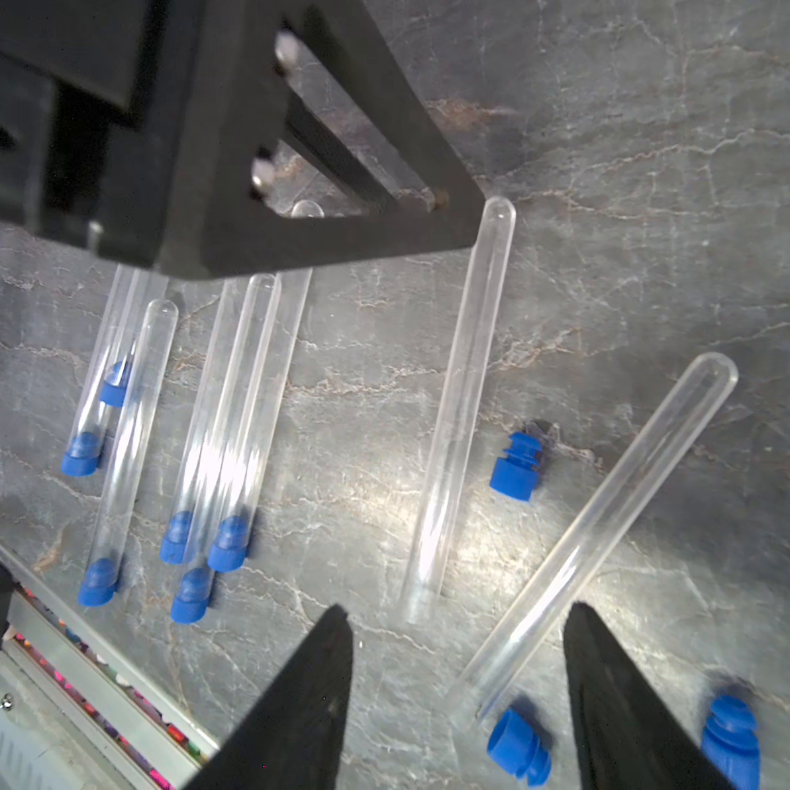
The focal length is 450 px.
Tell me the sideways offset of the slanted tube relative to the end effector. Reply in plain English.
About 5.0 centimetres to the right.
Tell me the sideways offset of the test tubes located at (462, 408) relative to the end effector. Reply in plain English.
About 0.2 centimetres to the right.
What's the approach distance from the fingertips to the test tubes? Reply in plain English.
9.0 centimetres in the pointing direction.
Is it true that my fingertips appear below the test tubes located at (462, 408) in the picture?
Yes.
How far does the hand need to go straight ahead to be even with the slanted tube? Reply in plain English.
Roughly 5.5 centimetres.
